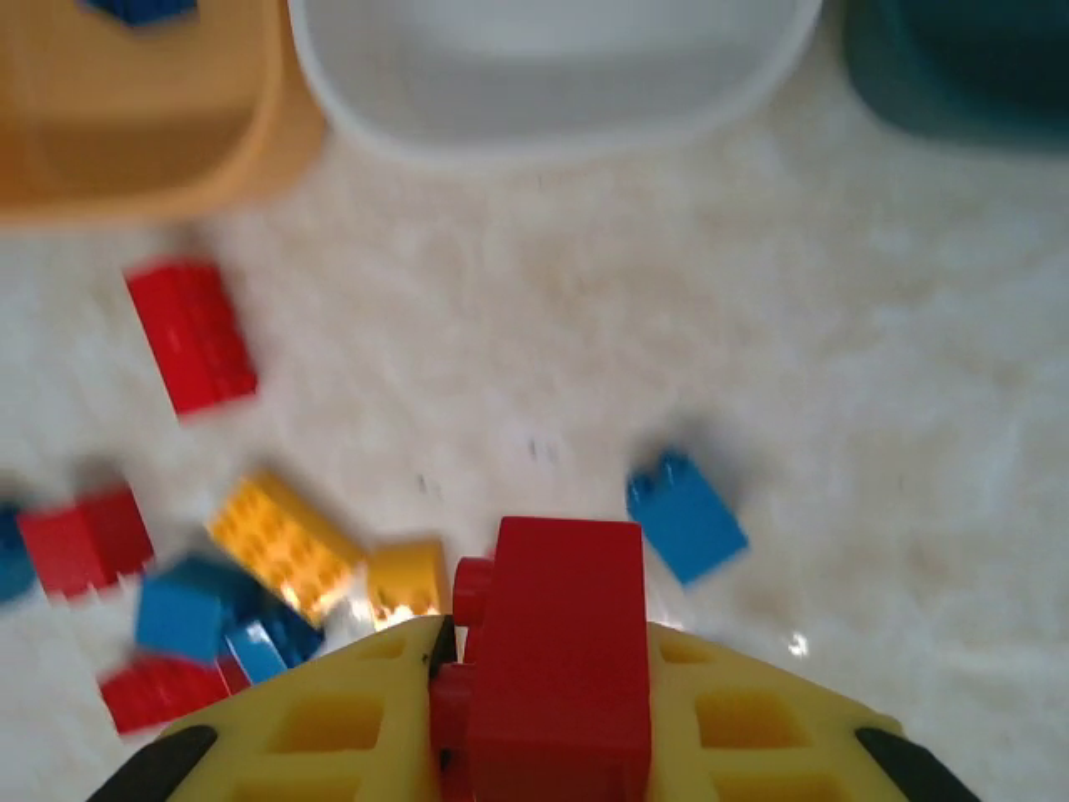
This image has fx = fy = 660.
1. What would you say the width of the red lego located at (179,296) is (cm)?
My estimate is 3.5 centimeters.
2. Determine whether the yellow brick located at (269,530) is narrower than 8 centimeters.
Yes
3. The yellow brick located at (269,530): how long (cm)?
I'd put the yellow brick located at (269,530) at 6.3 centimeters.
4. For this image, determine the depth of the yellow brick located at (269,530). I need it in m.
Estimated at 0.281 meters.
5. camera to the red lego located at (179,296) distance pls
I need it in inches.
Around 10.3 inches.
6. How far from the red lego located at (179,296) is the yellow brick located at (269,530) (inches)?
~4.1 inches
